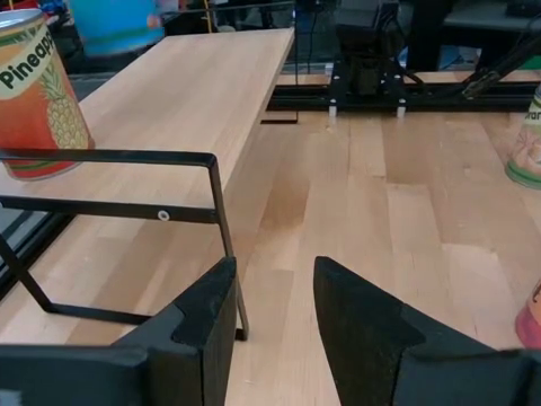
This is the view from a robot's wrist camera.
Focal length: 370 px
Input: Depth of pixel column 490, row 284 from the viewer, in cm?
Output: 34.5 cm.
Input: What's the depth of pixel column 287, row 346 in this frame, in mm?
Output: 302 mm.
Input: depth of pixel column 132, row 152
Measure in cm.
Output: 20.4 cm.
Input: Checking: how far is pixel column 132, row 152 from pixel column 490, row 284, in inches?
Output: 12.9 in.
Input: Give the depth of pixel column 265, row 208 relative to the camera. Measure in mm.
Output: 452 mm.
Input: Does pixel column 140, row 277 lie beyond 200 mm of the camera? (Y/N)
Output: Y.
